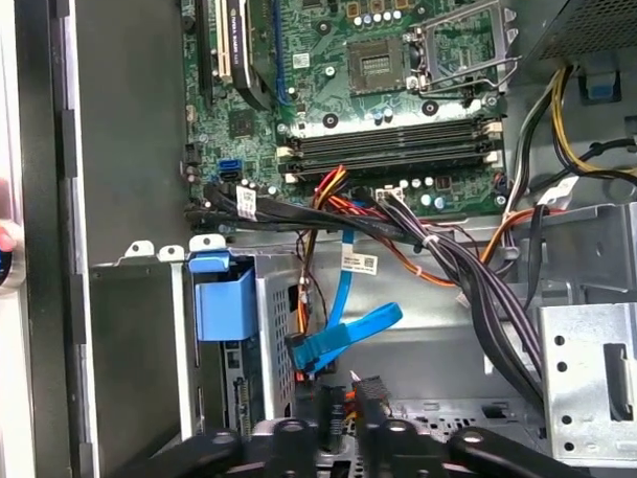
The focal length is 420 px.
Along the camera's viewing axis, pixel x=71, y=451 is 178 mm out.
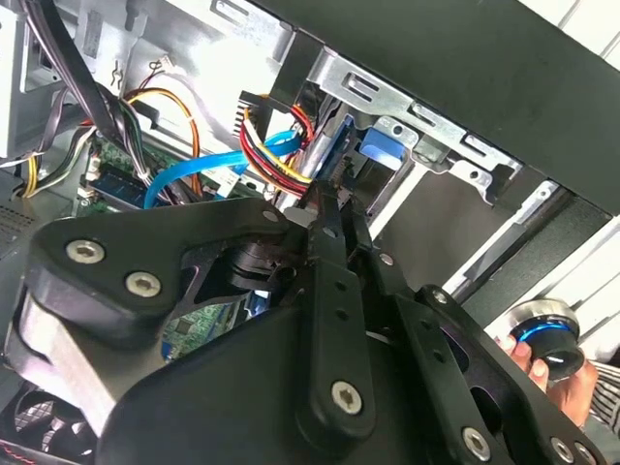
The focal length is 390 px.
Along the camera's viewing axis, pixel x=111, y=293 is 65 mm out.
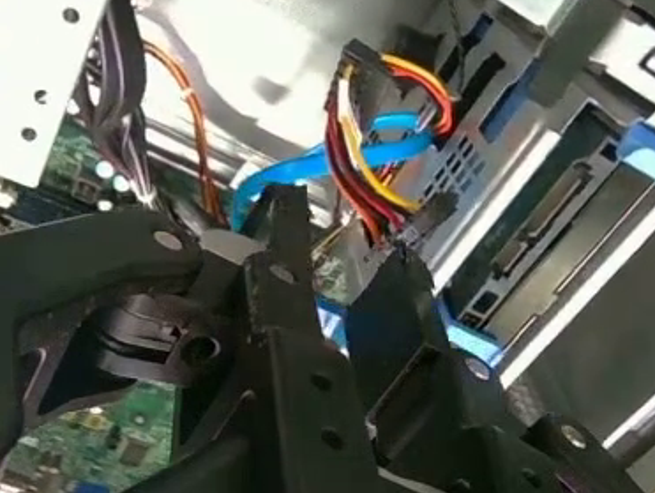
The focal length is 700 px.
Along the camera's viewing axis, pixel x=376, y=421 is 124 mm out.
